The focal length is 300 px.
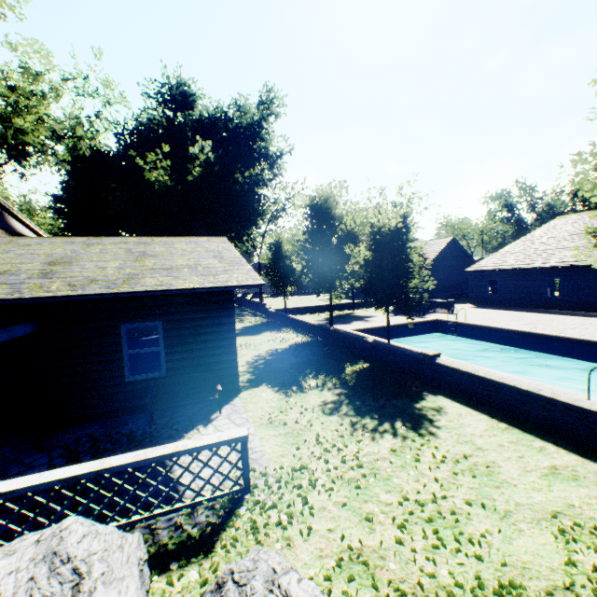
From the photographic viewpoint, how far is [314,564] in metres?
3.74

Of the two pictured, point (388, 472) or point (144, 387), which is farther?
point (144, 387)

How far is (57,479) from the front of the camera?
3.98 metres

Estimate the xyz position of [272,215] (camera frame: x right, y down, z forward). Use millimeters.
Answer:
(-4079, -13128, 47469)

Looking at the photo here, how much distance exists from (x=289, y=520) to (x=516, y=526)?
3160 millimetres

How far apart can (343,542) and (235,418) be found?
4.44m

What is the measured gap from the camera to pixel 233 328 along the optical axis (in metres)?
9.30

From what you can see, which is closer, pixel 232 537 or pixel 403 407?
pixel 232 537

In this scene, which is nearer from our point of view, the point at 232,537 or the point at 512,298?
the point at 232,537

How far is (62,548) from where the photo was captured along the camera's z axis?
2506mm

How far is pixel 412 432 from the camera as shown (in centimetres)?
671

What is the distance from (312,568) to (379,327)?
17662 millimetres

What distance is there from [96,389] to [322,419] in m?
6.11

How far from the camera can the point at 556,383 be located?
44.9ft

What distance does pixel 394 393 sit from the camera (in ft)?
29.1

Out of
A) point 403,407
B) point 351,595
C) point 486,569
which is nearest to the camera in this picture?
point 351,595

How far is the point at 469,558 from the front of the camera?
12.2ft

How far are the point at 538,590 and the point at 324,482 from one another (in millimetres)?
2924

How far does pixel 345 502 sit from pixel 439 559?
1399mm

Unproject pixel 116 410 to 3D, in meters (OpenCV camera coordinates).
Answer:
(-5.05, 3.11, 8.26)

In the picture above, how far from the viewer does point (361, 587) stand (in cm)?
344

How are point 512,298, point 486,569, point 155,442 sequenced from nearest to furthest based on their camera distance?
point 486,569
point 155,442
point 512,298

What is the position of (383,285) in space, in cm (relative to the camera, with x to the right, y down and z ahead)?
(343, -51, 1199)
